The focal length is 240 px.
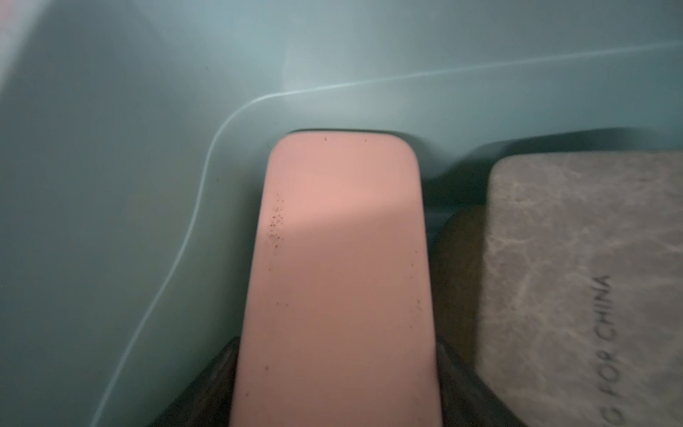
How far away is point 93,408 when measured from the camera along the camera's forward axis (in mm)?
62

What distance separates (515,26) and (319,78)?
0.189 feet

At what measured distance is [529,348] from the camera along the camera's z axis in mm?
83

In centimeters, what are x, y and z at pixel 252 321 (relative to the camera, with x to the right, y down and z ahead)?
(-2.9, 3.5, 8.1)

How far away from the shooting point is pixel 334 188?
9.5 cm

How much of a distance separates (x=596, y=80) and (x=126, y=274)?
0.16 m

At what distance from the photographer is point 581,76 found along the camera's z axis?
0.08m

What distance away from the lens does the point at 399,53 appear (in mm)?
73

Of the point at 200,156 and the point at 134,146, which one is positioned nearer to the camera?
the point at 134,146

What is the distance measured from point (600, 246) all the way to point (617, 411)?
4.6cm

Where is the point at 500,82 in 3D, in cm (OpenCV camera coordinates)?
(5.6, -4.1, 8.2)

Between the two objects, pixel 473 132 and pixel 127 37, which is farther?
pixel 473 132

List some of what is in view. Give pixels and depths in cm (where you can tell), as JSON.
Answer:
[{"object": "grey marbled case", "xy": [573, 277], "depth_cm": 8.3}, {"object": "box wall", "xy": [110, 185], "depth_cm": 6.3}, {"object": "pink glasses case", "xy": [343, 258]}]

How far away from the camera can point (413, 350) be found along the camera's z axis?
81mm

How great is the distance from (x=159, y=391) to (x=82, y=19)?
0.316ft

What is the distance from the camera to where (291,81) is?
0.08m

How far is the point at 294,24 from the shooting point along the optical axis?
2.61 inches

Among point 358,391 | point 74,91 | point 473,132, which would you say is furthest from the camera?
point 473,132
